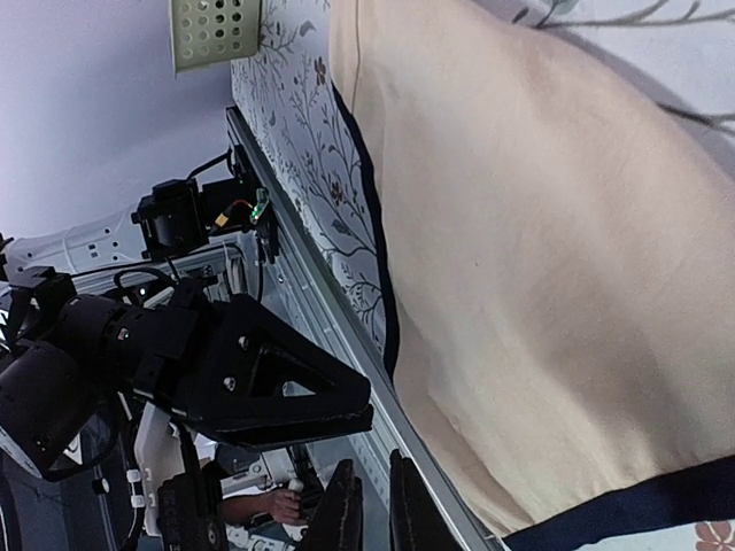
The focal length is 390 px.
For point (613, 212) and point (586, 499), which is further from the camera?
point (586, 499)

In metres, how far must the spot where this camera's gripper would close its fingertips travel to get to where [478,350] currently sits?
0.071

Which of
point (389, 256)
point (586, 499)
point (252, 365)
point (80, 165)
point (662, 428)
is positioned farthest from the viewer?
point (80, 165)

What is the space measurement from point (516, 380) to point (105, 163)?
69.6 cm

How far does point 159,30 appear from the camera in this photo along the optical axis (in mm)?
447

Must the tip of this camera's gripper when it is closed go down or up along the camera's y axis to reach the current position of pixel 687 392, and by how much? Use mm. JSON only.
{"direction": "up", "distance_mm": 24}

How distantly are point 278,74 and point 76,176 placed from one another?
1.638ft

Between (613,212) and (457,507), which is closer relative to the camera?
(613,212)

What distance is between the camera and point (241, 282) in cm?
84.9

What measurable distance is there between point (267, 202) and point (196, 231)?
10.1 cm

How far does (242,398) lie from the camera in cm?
15.8

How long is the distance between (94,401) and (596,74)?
25.2cm

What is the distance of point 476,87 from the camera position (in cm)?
11.1

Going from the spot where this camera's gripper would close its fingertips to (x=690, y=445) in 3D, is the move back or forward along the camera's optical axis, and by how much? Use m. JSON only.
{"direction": "back", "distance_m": 0.025}

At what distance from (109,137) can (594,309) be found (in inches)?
27.37

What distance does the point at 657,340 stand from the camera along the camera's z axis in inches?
3.01

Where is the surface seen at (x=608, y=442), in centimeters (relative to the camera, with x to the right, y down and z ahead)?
(7.1, 5.1, 9.5)

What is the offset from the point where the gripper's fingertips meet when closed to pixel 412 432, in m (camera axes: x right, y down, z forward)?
(0.027, 0.052, 0.149)

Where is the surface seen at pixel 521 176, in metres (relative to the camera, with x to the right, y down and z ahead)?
(0.044, -0.028, 0.106)

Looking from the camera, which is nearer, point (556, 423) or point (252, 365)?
point (556, 423)

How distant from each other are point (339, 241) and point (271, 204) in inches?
7.49

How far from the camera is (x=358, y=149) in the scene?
0.189 metres

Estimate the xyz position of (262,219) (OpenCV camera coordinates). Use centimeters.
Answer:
(-12.4, -6.2, 44.1)

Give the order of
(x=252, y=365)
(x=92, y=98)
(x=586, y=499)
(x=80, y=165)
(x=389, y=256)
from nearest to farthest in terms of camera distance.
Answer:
(x=586, y=499) → (x=252, y=365) → (x=389, y=256) → (x=92, y=98) → (x=80, y=165)

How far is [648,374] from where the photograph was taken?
0.080 m

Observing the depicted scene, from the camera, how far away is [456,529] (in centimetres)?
20.3

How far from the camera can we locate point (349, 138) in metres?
0.203
